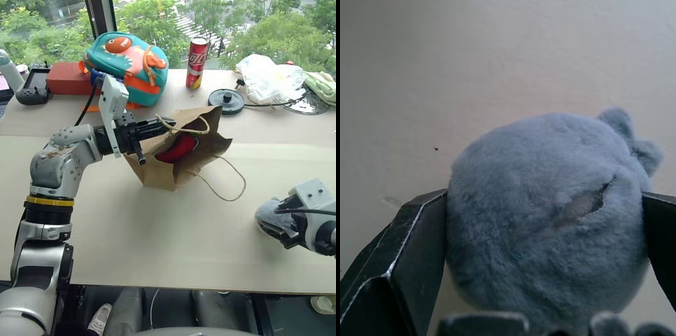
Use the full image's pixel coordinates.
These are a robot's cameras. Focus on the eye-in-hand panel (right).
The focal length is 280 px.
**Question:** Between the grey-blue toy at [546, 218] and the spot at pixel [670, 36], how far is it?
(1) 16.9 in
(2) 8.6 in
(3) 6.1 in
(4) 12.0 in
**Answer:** (3)

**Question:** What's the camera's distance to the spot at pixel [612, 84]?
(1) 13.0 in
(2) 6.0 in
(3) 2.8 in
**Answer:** (2)

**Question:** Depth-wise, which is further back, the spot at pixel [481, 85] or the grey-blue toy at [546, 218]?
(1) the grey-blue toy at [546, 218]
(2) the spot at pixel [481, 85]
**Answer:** (2)

